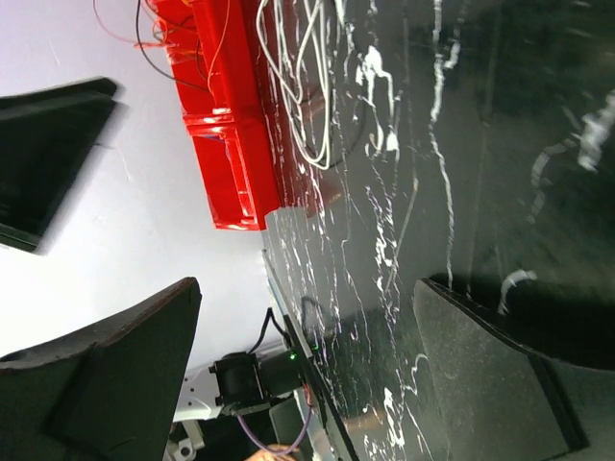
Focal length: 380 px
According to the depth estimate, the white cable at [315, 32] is 19 cm from the camera.
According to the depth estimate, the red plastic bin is 34 cm from the camera.
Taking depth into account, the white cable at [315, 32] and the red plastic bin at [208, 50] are 19 cm apart.
